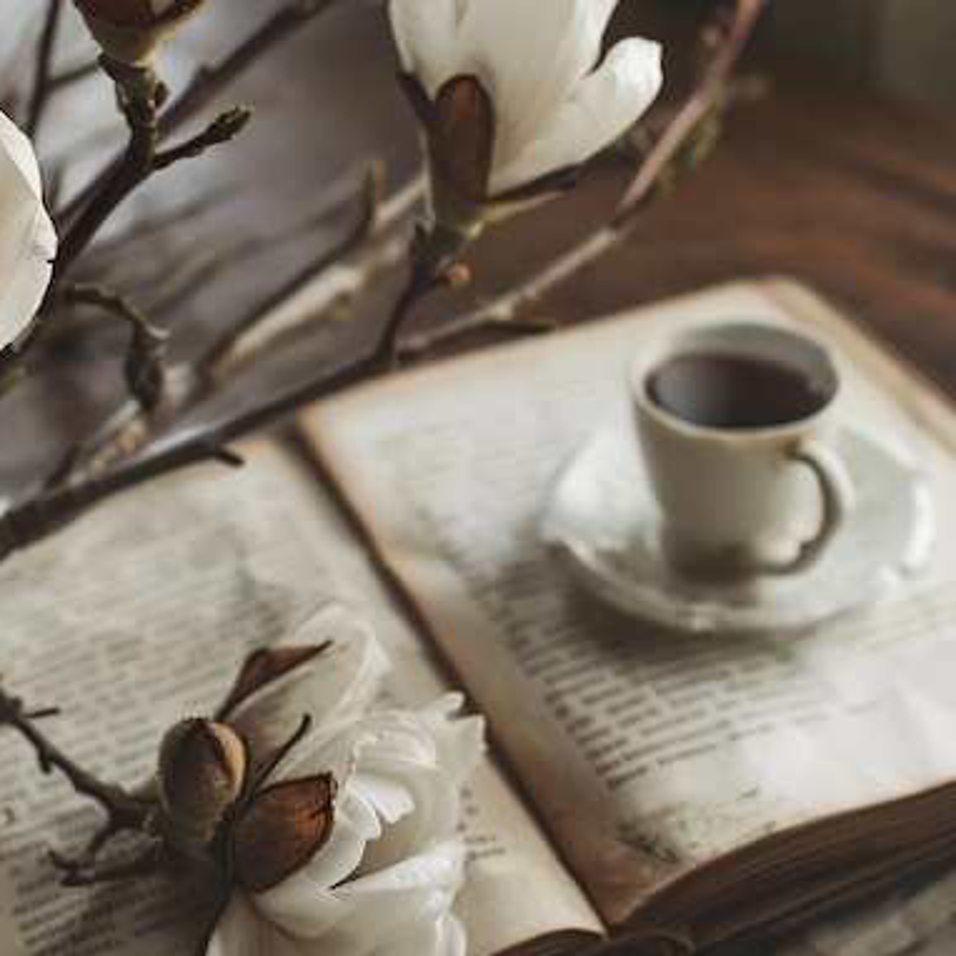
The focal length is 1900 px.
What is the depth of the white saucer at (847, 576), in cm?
81.9
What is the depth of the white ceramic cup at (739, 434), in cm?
79.7
